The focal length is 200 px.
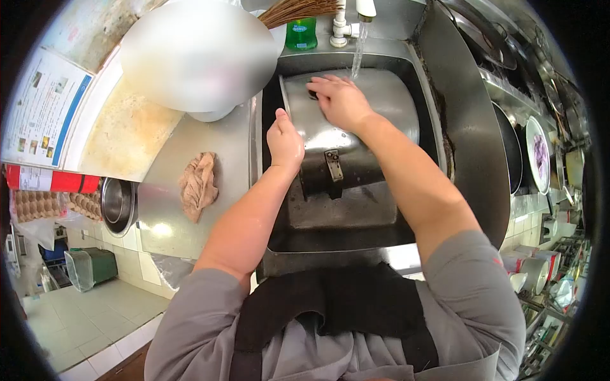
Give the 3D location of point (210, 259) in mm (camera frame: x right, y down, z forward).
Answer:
(-146, 106, 263)

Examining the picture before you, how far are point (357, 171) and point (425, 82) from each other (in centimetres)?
33.4

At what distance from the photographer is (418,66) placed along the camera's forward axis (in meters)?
0.409

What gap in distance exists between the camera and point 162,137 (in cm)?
42.4

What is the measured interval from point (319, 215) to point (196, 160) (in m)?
0.467

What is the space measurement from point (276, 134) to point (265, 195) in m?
0.113

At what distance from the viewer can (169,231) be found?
16.50 inches

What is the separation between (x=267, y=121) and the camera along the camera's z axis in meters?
0.443

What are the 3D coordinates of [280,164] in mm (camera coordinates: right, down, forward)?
(-43, -45, 342)

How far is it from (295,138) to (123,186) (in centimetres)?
65.7

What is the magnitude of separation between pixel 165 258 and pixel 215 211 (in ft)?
2.331

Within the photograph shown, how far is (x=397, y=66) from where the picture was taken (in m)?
0.440

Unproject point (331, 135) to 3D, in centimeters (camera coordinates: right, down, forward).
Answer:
(5.4, -11.3, 38.6)

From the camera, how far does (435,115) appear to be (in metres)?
0.401

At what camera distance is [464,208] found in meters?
0.199

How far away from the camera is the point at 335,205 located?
718mm

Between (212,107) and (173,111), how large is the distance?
0.138m

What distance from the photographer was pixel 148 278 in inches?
49.56
